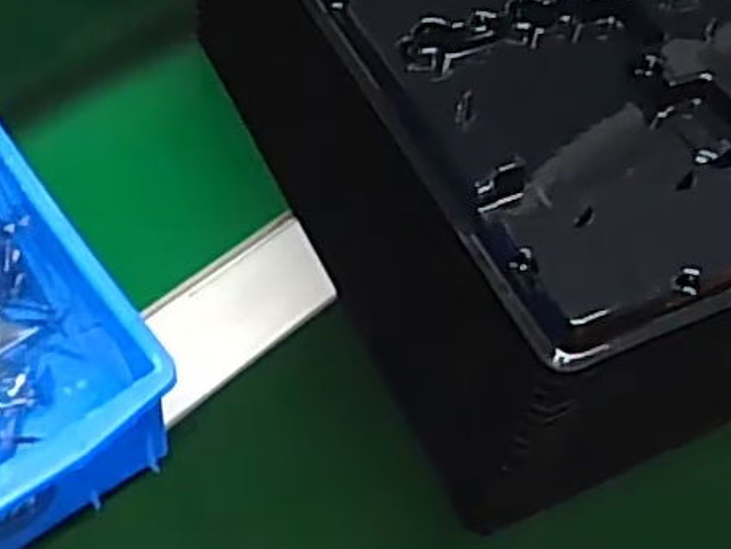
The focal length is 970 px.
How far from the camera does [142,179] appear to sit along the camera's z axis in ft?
1.505

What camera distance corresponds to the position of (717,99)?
32.3 centimetres

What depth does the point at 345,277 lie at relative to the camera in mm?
412

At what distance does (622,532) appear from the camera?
374 mm

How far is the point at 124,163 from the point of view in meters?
0.465

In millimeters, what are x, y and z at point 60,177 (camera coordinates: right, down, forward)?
(-146, -46, 457)

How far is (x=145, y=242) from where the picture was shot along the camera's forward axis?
0.440m

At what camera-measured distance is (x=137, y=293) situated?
0.421m

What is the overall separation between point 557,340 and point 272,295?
6.80 inches

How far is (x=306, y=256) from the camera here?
42.5cm

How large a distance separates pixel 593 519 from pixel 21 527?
7.97 inches

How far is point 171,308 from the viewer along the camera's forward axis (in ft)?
1.360

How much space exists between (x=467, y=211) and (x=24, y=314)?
7.76 inches

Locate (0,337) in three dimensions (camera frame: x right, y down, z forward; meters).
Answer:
(-0.143, 0.024, 0.382)

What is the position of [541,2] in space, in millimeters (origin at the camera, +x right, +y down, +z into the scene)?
(63, -98, 342)
